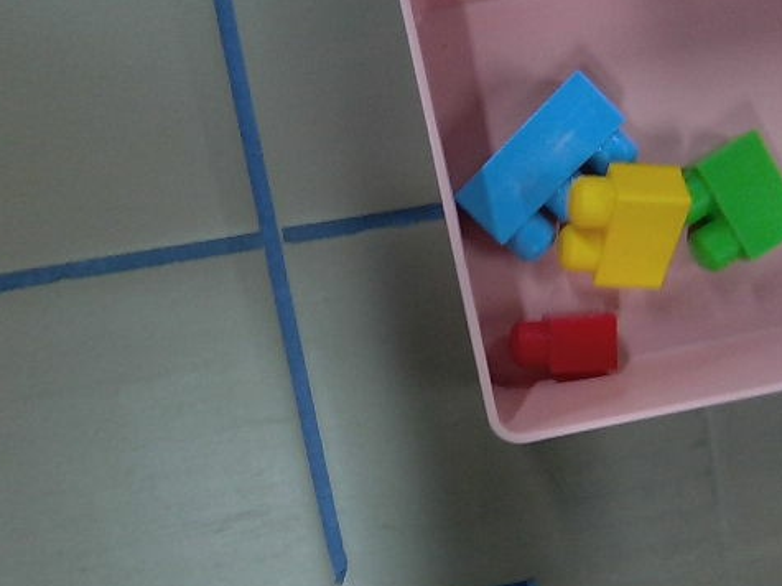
By my estimate, the yellow block is 41 centimetres from the camera.
For the yellow block, the width is 6 centimetres.
